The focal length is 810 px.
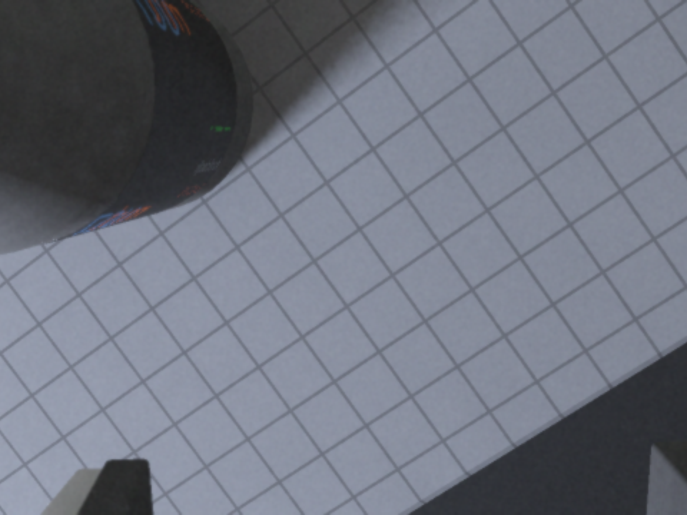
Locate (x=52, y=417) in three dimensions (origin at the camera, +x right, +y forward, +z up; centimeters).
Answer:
(-7.3, 20.2, -4.0)

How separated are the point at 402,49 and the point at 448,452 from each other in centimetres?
9.4

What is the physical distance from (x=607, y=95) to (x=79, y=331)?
135 mm

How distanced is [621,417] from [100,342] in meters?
0.54

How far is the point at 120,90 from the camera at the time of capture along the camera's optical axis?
0.11 metres

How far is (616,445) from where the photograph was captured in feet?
2.00

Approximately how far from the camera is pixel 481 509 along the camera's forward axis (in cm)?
65.9

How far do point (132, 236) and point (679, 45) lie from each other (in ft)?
0.43

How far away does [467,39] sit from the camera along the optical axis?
176 mm

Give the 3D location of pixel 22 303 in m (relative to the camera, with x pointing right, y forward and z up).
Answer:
(-0.079, 0.198, -0.011)

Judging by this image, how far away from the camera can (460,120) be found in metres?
0.18

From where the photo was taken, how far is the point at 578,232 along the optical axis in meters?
0.18

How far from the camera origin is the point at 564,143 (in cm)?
17.7

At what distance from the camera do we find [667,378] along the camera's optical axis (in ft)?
2.15
